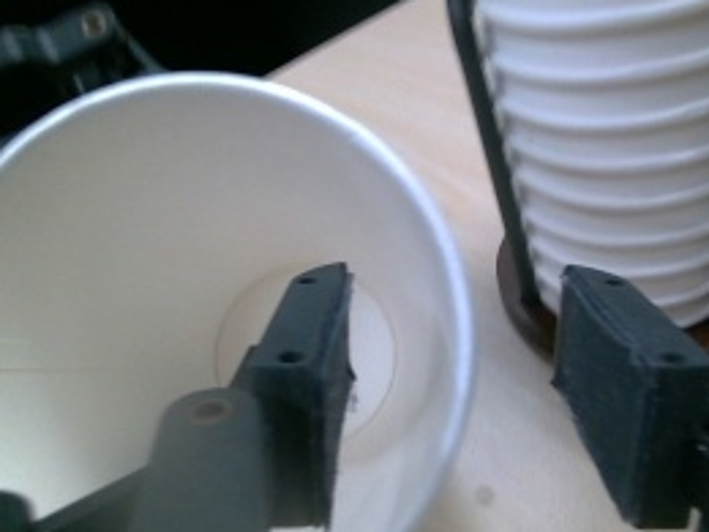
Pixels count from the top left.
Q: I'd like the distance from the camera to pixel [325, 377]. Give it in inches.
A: 3 inches
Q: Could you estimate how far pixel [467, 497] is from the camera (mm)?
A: 183 millimeters
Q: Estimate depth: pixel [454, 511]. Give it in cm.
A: 18 centimeters
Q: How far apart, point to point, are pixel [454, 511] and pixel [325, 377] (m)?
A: 0.13 meters
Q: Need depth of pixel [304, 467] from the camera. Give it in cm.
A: 8 centimeters
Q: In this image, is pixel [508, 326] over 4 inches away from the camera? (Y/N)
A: Y
